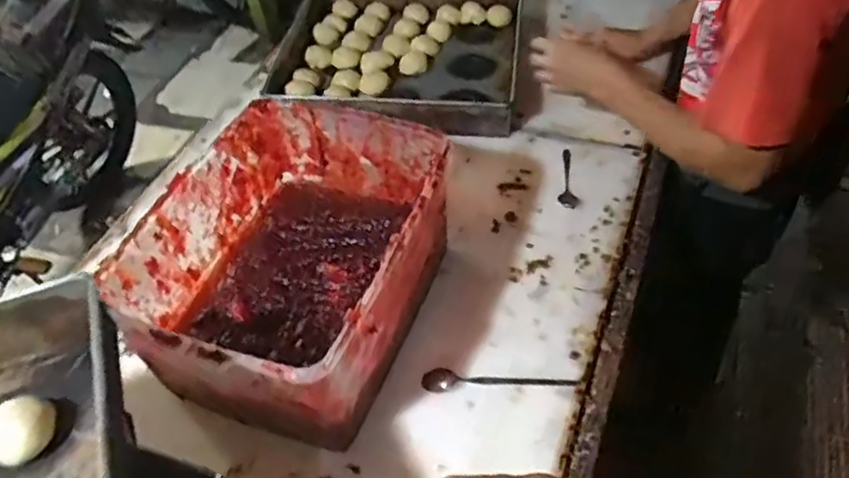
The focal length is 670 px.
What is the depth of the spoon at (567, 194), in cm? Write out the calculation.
Opposite edges: (563, 150), (573, 208)
True size across the view ~ 8.6 cm
Size in the image = sqrt((573 - 563)**2 + (208 - 150)**2) = 59 px
Depth = focal length * true size / size in the image = 670 * 8.6 / 59 = 97.7 cm
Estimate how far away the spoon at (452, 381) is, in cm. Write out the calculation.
Opposite edges: (422, 387), (577, 380)
True size across the view ~ 17.8 cm
Size in the image = sqrt((577 - 422)**2 + (387 - 380)**2) = 155 px
Depth = focal length * true size / size in the image = 670 * 17.8 / 155 = 76.9 cm
